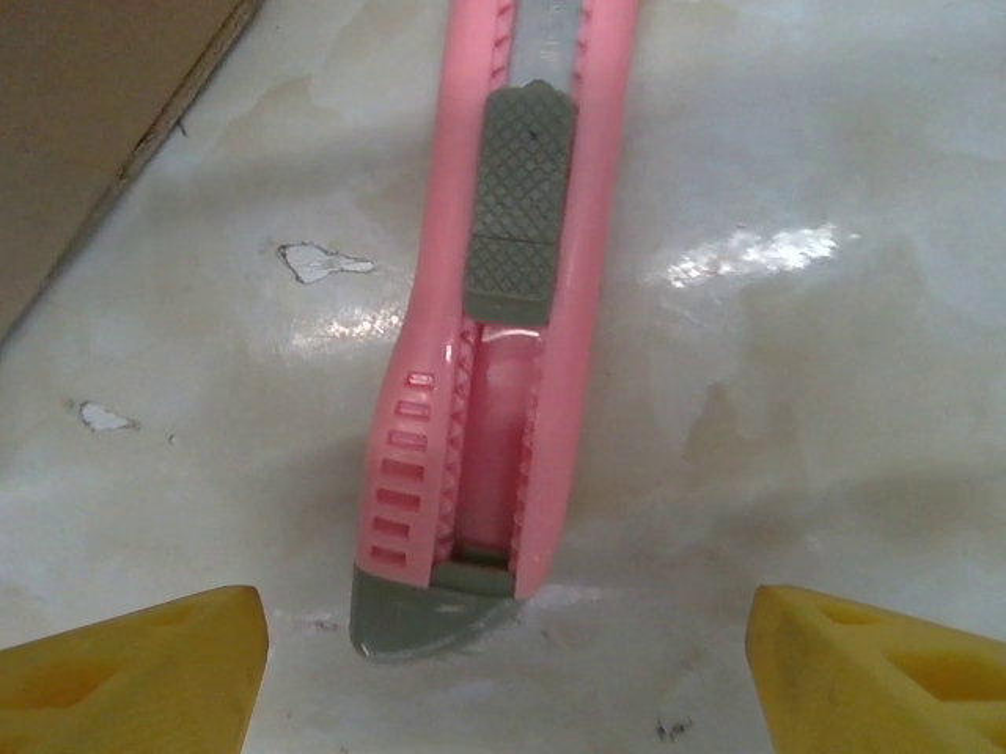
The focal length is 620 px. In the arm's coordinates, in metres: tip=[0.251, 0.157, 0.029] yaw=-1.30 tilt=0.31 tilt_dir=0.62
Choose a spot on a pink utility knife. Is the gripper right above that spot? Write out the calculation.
Pink utility knife: pixel (489, 314)
Spot straight below the gripper: (513, 586)
Error right in the picture ≈ -0.004 m
Error up in the picture ≈ 0.045 m
Picture right, in the arm's axes = (cos(yaw), sin(yaw)) = (cos(-1.30), sin(-1.30)) = (0.267, -0.964)
Picture up, in the arm's axes = (-sin(yaw), cos(yaw)) = (0.964, 0.267)
Move = error right · picture right + error up · picture up = -0.004 · (0.267, -0.964) + 0.045 · (0.964, 0.267) = (0.042, 0.016) m
Goal = tip + move = (0.251, 0.157) + (0.042, 0.016) = (0.293, 0.173) m
Distance to move = √(0.042² + 0.016²) = 0.045 m
Lined up (within 0.02 m)? 0.045 ≥ 0.02, so no
